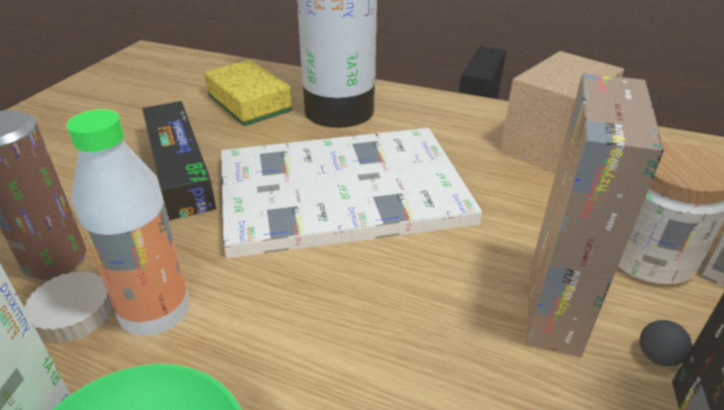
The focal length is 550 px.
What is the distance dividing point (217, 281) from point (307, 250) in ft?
0.271

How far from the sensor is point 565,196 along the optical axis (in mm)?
342

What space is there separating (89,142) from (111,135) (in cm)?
1.3

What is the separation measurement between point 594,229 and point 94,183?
0.304 m

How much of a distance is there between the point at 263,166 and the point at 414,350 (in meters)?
0.261

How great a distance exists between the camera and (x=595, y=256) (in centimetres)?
34.3

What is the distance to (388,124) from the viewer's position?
2.200 feet

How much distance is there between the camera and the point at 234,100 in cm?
65.6

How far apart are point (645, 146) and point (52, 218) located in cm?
41.6

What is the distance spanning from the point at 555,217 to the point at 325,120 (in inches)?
13.89

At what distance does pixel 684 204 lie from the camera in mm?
409

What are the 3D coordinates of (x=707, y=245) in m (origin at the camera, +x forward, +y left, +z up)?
(0.432, -0.264, -0.031)

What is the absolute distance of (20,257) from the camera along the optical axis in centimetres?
43.6

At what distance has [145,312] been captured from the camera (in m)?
0.394

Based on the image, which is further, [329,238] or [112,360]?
[329,238]

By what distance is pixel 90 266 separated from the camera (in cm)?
46.7

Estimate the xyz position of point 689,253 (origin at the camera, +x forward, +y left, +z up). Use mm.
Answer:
(430, -249, -37)

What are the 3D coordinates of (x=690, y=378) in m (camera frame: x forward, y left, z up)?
(0.354, -0.207, -0.110)

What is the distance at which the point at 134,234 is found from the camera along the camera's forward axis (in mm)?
354
